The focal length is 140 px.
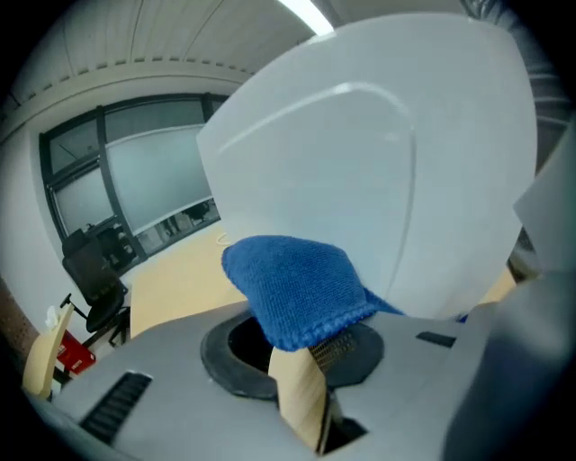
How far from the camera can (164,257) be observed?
144.6cm

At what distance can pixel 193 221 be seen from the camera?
201.4 centimetres

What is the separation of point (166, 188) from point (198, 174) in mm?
567

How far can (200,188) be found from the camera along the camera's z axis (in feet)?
6.474

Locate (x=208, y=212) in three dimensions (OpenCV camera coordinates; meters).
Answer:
(-1.454, -0.324, 2.206)

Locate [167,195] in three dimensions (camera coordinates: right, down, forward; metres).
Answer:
(-1.810, -0.524, 1.587)

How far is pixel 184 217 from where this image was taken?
188.5 centimetres

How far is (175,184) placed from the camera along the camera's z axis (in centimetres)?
164.9

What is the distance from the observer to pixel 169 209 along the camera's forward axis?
1.638m

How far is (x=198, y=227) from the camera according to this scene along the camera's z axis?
6.682 ft

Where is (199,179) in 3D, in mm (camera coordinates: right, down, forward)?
(-1495, -852, 1928)

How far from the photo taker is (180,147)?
1.567 meters

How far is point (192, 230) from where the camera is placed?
1971mm
